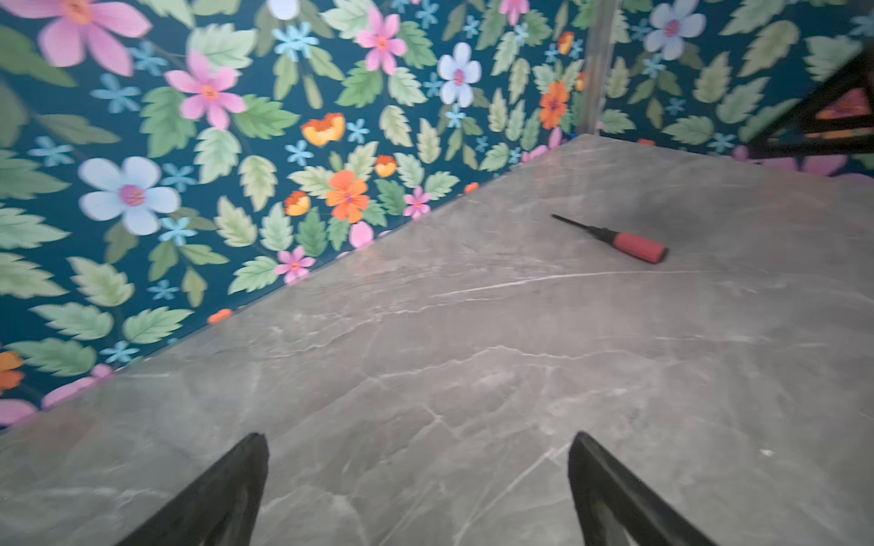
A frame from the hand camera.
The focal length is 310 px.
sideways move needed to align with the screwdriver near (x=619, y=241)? 267 mm to the right
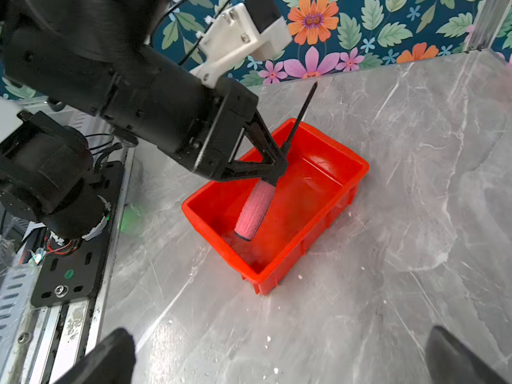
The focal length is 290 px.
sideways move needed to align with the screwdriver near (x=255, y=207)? 15 mm to the left
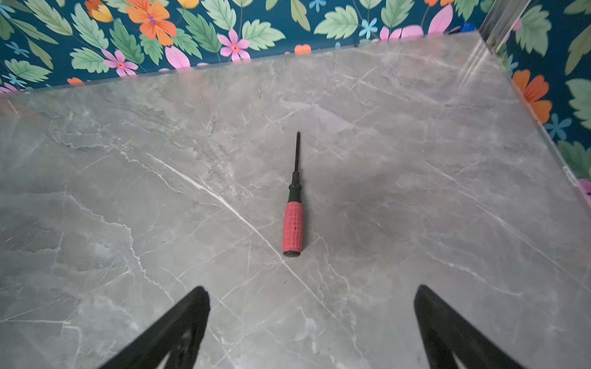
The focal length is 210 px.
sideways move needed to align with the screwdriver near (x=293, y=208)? 13 mm to the left
